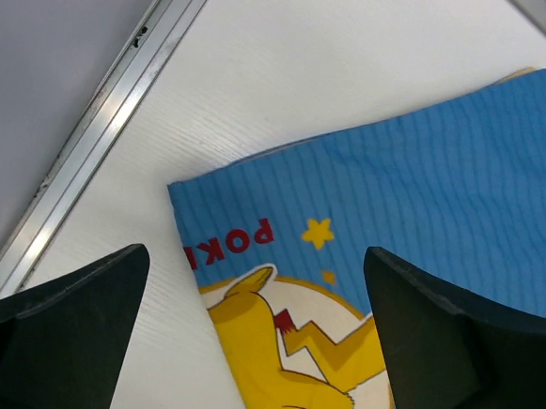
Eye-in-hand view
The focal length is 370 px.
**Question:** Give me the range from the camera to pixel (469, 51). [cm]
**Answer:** The distance between the lens and pixel (469, 51) is 33.1 cm.

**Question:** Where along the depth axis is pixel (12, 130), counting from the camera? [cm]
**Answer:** The camera sees pixel (12, 130) at a depth of 21.0 cm.

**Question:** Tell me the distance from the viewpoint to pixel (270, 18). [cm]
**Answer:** Pixel (270, 18) is at a depth of 29.1 cm.

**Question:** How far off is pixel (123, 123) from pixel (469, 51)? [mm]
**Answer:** A string stretched from pixel (469, 51) to pixel (123, 123) would measure 304 mm.

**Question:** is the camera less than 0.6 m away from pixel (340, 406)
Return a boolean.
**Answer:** true

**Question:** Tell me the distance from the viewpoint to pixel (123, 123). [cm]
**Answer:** The z-distance from the camera to pixel (123, 123) is 27.7 cm.

